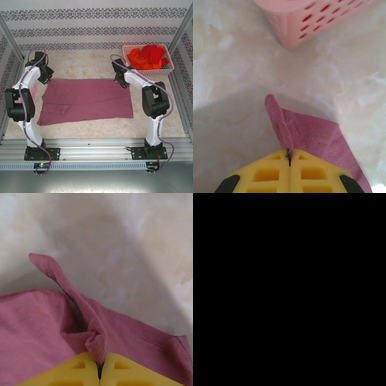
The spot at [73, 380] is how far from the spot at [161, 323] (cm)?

~16.7 cm

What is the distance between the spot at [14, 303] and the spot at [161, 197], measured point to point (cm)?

approx 14.5 cm

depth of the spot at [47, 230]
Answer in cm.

Maybe 18.0 cm.

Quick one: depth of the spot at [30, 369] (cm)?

18.9 cm, roughly.

